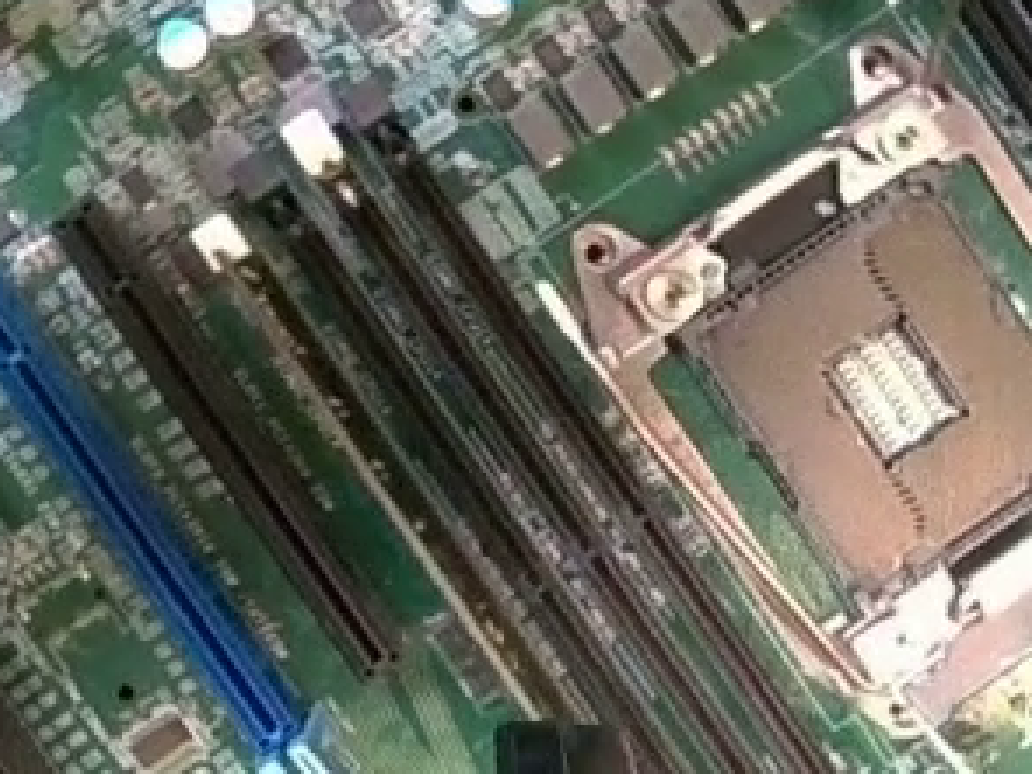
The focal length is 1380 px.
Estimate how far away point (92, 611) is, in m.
0.231
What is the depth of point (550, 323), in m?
0.231
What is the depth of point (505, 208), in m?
0.230
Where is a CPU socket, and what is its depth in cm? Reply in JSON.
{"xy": [876, 379], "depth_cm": 23.1}
